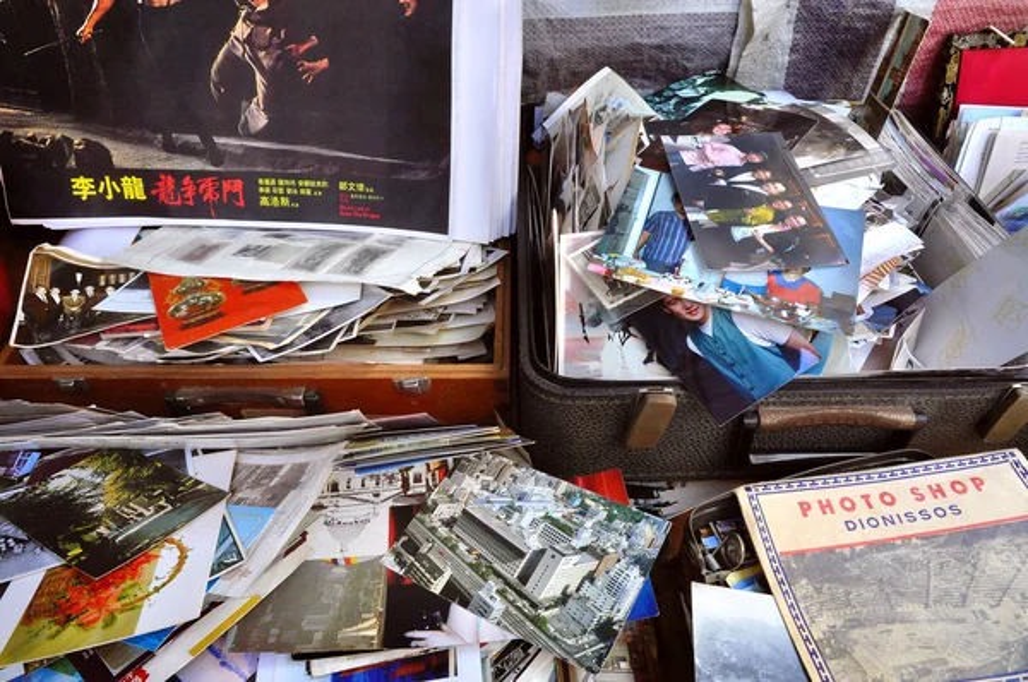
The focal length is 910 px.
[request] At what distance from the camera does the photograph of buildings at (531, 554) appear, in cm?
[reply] Close to 66.1 centimeters.
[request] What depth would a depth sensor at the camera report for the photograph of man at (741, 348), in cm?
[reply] I'd say 65.6 centimeters.
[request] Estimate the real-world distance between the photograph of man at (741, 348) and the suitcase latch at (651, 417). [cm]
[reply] I get 8.1 centimeters.
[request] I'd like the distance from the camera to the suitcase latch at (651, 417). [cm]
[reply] Somewhere near 65.6 centimeters.
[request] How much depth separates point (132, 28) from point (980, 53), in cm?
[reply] Close to 11.8 centimeters.
